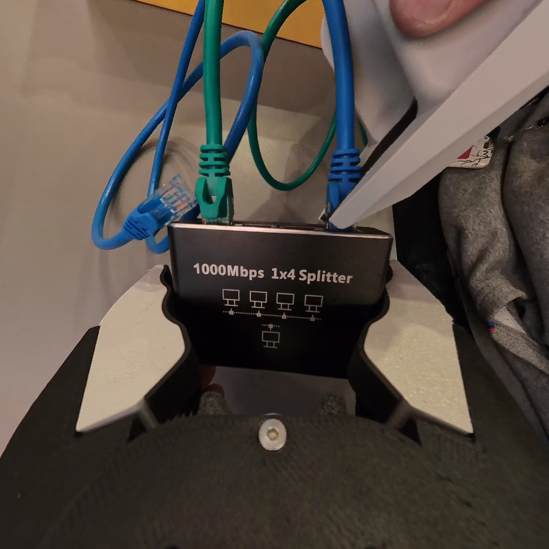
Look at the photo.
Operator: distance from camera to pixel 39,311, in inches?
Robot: I'd estimate 6.3 inches.
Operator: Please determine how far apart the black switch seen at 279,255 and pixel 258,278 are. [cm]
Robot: Looks like 1.2 centimeters.
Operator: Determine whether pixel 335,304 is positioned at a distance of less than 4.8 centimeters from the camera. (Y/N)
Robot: N.
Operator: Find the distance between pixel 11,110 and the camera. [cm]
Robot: Its depth is about 17.9 centimeters.
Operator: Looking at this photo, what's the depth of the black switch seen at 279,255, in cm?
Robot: Somewhere near 8.5 centimeters.
